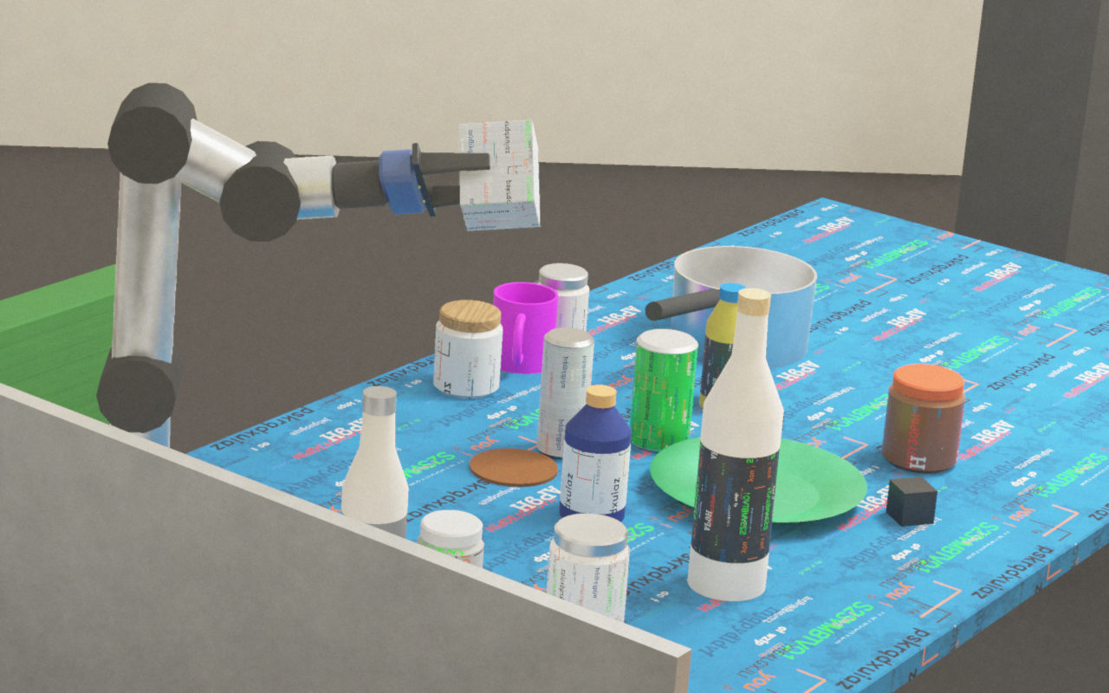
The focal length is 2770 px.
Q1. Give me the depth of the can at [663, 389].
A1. It's about 2.96 m away.

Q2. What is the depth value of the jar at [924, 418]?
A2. The depth is 2.96 m.

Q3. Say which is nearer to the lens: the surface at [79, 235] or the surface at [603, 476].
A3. The surface at [603, 476] is closest.

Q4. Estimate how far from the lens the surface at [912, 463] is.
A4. Approximately 2.98 m.

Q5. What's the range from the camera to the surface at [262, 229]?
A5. It's roughly 2.64 m from the lens.

